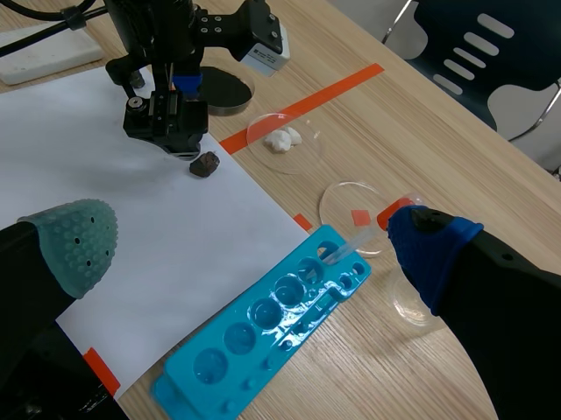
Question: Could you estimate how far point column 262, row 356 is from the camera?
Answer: 20.2cm

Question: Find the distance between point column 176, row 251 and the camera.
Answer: 29.3cm

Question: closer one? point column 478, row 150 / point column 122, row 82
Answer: point column 122, row 82

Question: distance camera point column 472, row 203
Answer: 43.8cm

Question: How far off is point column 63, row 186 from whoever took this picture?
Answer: 29.4cm

